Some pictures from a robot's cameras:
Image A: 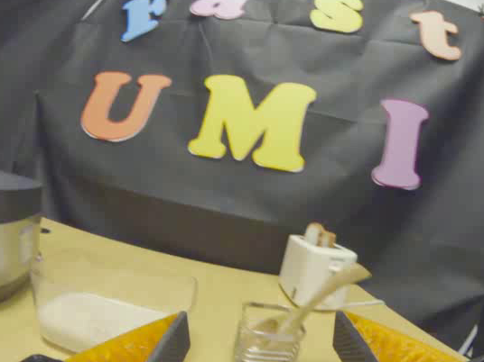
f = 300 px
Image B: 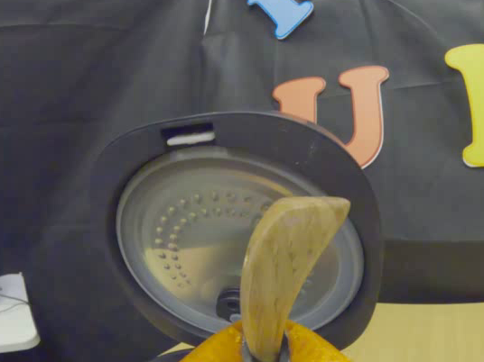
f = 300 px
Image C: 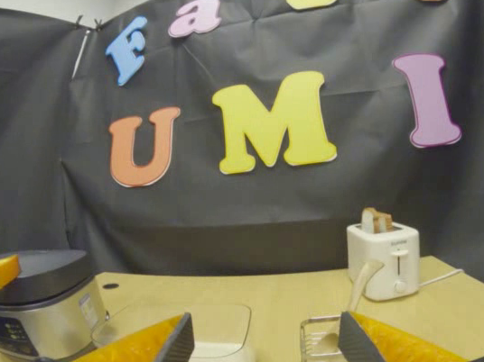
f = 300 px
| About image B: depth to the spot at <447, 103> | 493 mm |
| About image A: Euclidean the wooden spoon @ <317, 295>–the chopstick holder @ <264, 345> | 92 mm |
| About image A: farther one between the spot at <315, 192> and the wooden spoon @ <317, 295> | the spot at <315, 192> |
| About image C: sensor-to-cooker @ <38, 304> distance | 293 mm |
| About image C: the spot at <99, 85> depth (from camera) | 1150 mm |
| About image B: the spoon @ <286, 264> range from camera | 97 mm |
